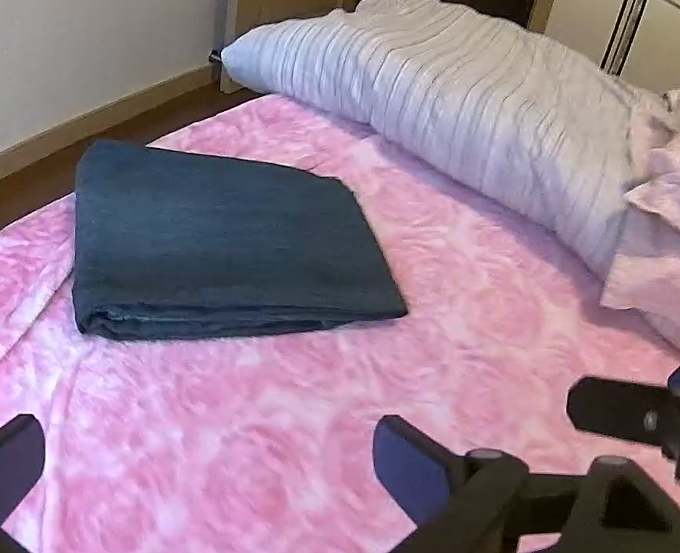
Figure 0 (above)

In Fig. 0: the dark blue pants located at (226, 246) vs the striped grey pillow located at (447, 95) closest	the dark blue pants
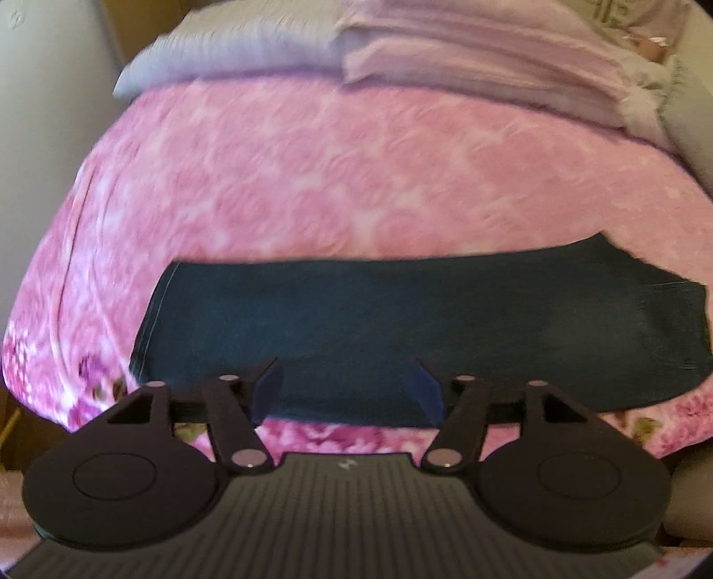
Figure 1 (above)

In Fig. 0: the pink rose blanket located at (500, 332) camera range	66.1 centimeters
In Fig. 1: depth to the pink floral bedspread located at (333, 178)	51.4 centimeters
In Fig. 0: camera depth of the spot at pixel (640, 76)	189.9 centimeters
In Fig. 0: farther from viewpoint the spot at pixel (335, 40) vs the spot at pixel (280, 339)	the spot at pixel (335, 40)
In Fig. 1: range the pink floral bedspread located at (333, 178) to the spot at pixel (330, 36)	38.0 centimeters
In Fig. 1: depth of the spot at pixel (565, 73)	54.2 centimeters
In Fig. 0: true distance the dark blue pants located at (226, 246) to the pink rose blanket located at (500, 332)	32.5 centimeters
